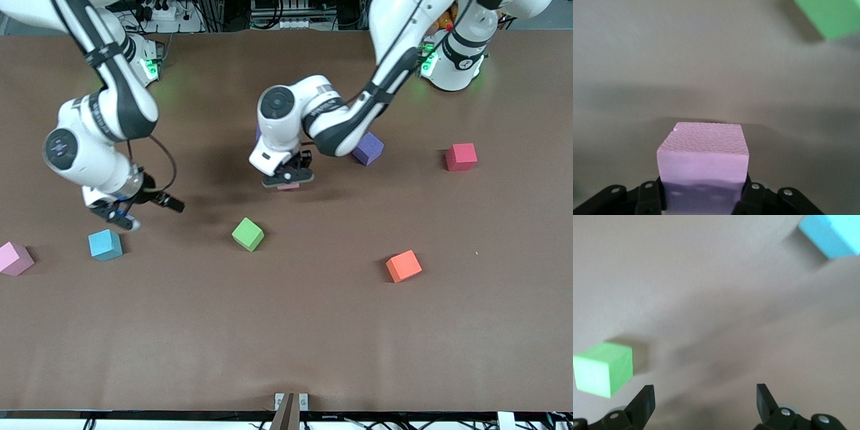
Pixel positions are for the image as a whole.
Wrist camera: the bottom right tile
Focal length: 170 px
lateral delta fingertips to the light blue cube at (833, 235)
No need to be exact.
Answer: 0.13 m right, roughly.
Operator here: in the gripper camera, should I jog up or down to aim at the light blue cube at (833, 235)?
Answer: Shift up, then it points at the light blue cube at (833, 235).
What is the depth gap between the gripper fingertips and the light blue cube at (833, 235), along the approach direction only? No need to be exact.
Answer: Roughly 0.03 m ahead of the tips.
